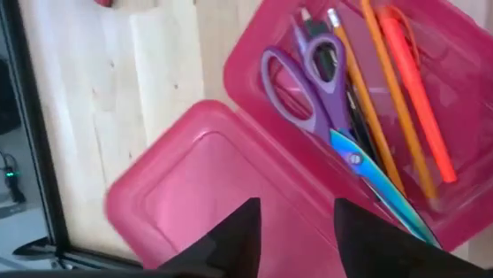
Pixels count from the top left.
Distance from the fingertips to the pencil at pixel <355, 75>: 14.4 cm.
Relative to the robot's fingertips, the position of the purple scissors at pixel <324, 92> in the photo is higher.
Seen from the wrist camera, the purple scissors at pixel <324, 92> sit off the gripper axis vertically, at 3.0 cm up.
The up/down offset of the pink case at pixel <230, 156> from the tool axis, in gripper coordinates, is 2.6 cm down.
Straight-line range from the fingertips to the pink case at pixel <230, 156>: 15.3 cm.
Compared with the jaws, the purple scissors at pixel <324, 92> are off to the right.
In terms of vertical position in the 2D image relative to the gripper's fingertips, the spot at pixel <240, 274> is further down.
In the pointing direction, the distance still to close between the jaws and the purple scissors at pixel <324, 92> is 13.0 cm.
